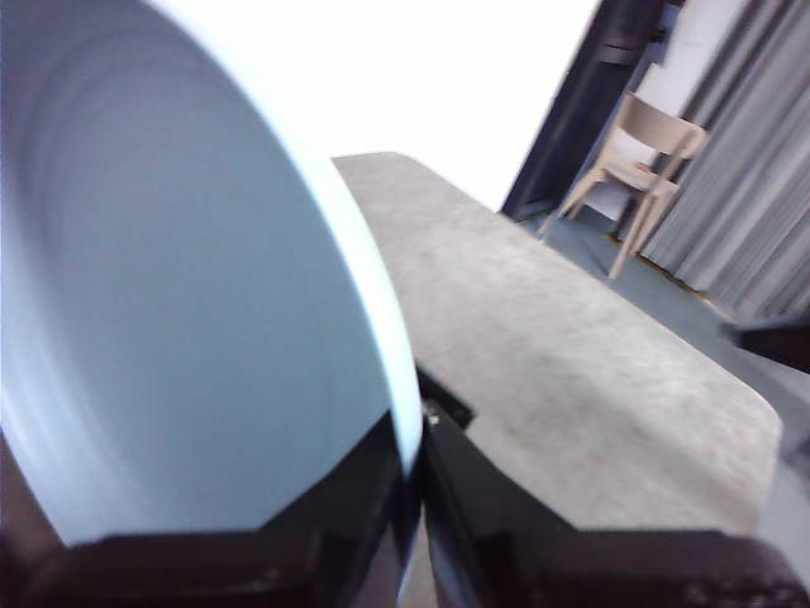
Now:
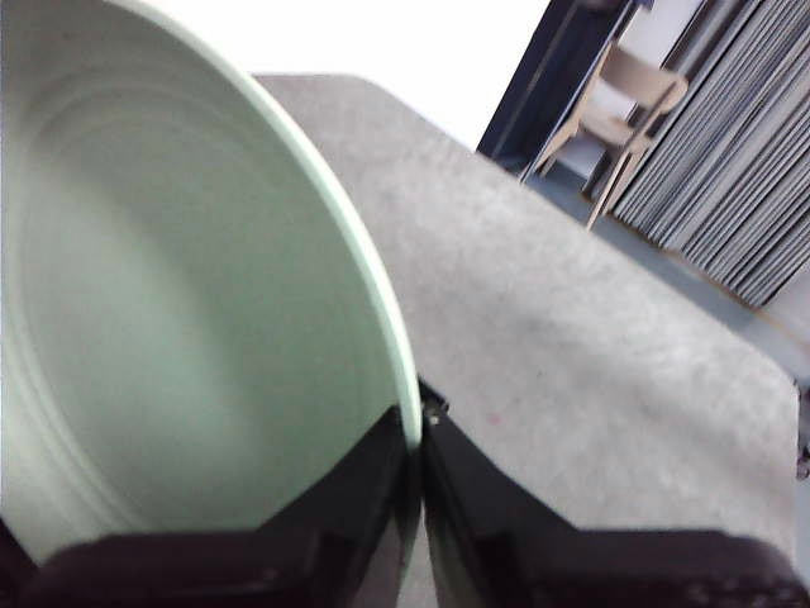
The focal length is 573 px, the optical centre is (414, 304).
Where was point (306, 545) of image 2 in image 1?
on the gripper
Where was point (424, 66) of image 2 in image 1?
[455, 138]
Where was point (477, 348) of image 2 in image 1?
[499, 379]
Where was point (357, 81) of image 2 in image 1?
[399, 156]
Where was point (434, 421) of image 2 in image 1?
on the gripper
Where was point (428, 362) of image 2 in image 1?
[460, 389]
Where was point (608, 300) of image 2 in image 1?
[610, 341]
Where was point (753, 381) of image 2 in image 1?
[738, 410]
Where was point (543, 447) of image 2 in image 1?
[549, 455]
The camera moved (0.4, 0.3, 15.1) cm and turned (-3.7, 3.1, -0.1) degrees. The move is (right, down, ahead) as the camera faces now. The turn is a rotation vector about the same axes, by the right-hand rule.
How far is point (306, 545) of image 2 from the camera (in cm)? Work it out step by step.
Match in image 1: it moves with the camera, so can't triangulate
Depth by eye ≈ 5.6 cm
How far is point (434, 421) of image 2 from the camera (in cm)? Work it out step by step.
Match in image 1: it moves with the camera, so can't triangulate
Depth by eye ≈ 11.7 cm
